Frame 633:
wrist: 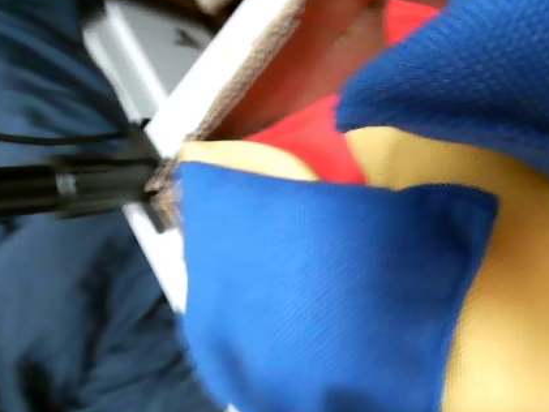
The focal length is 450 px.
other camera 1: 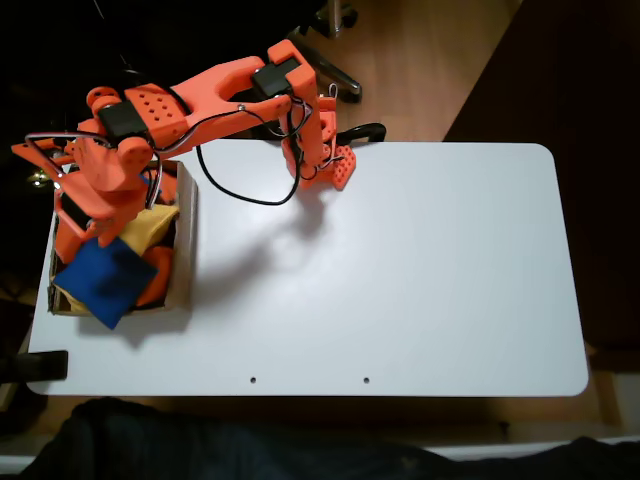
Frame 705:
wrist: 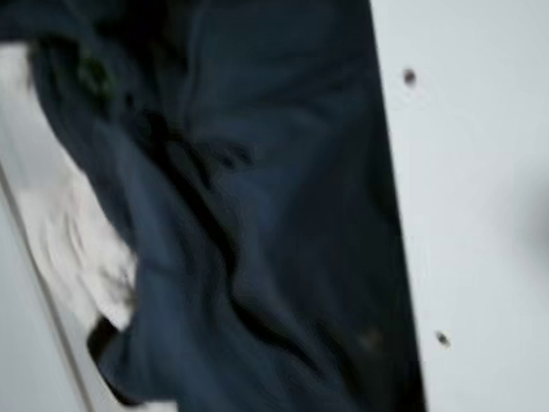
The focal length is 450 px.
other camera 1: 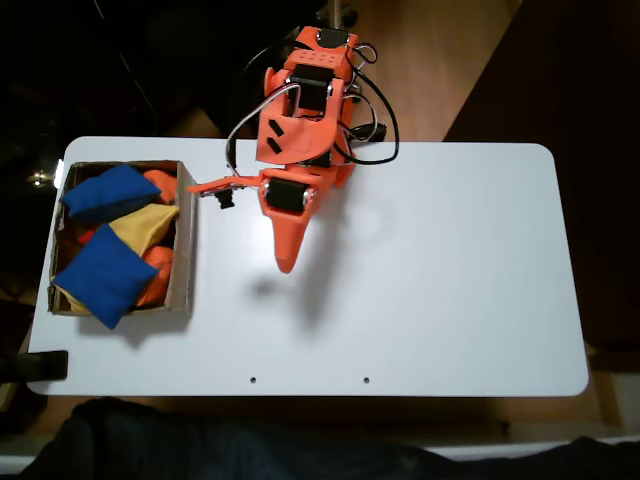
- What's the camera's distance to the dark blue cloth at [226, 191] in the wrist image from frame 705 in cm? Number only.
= 45.2
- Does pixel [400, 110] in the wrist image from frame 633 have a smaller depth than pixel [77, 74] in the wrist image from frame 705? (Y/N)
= Y
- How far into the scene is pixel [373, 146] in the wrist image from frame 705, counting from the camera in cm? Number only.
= 37.1
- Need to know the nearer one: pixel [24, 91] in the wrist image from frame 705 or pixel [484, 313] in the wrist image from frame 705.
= pixel [484, 313] in the wrist image from frame 705
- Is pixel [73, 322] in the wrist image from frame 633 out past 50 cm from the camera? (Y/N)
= N
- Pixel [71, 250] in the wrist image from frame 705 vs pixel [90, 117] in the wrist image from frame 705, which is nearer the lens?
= pixel [90, 117] in the wrist image from frame 705
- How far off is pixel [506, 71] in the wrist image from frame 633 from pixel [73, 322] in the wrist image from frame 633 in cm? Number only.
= 41.8
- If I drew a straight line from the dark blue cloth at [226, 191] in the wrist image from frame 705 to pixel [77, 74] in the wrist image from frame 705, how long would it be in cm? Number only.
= 44.0
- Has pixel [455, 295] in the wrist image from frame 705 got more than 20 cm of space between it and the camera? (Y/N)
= Y
